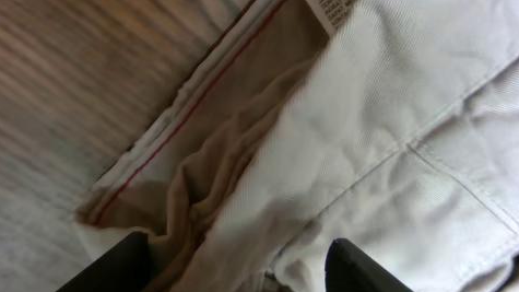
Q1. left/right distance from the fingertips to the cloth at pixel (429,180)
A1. The arm's lateral step to align the jaws with the cloth at pixel (429,180) is 64 millimeters to the right.

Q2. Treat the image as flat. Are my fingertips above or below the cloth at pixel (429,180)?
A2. The fingertips appear below the cloth at pixel (429,180) in the image.

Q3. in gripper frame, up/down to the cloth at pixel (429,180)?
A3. To bring the jaws onto the cloth at pixel (429,180) vertically in the wrist view, the gripper should travel 4 millimeters up.

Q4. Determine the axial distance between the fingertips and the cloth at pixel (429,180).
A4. The fingertips would draw level with the cloth at pixel (429,180) after a forward move of 28 millimeters.

